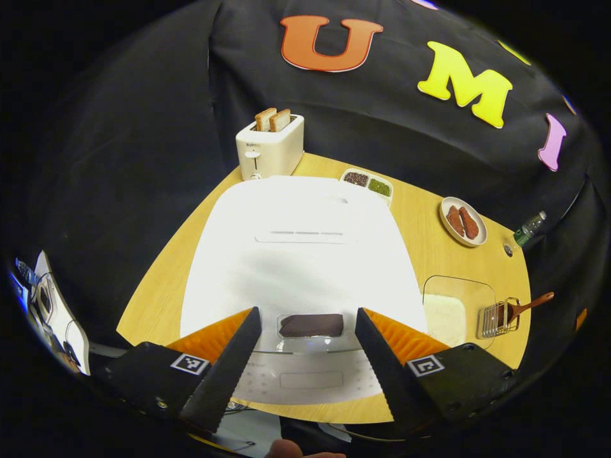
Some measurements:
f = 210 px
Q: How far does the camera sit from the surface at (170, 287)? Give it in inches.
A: Approx. 13.1 in.
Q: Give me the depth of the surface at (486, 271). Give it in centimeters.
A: Approx. 37.8 cm.
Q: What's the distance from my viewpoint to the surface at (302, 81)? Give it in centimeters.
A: Approx. 47.4 cm.
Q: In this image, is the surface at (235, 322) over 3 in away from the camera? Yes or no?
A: Yes.
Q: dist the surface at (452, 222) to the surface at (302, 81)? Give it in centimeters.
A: Approx. 65.9 cm.
